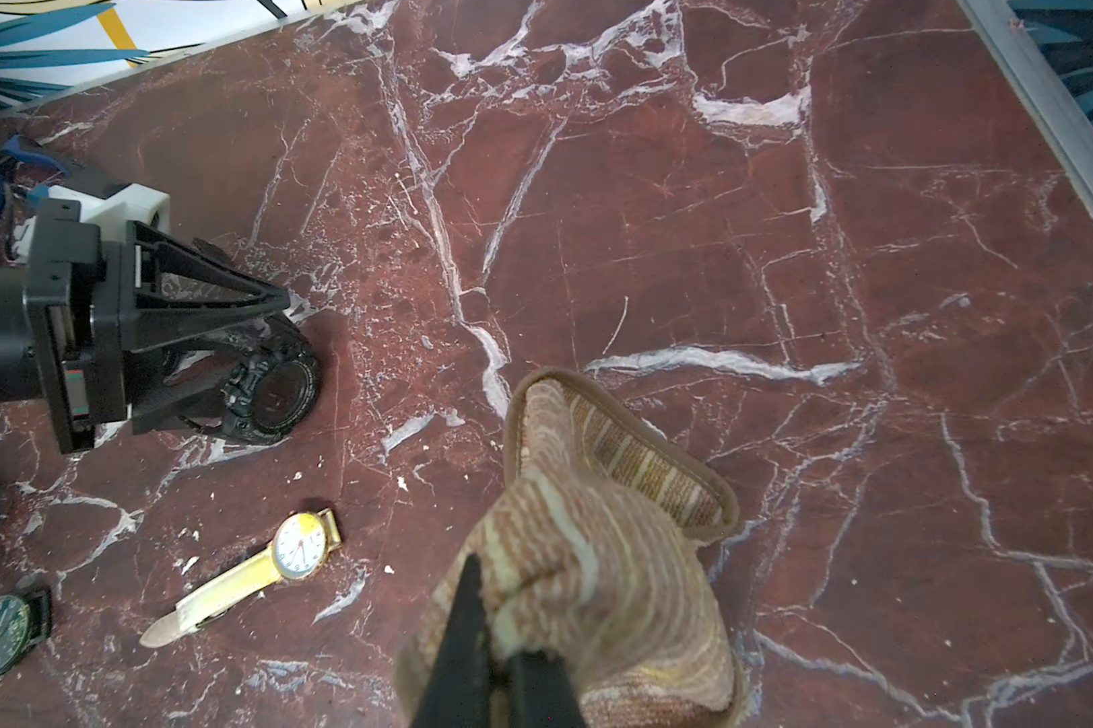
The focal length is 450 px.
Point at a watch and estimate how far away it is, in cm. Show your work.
Pixel: (305, 541)
Edges: (181, 637), (334, 519)
Size in pixels = sqrt((334 - 181)^2 + (637 - 519)^2) = 193 px
Real size ≈ 10.1 cm
Depth = focal length * real size / size in pixels = 450 * 10.1 / 193 = 23.5 cm
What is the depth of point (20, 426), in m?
0.32
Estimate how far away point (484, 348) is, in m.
0.27
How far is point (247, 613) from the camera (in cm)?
24.8
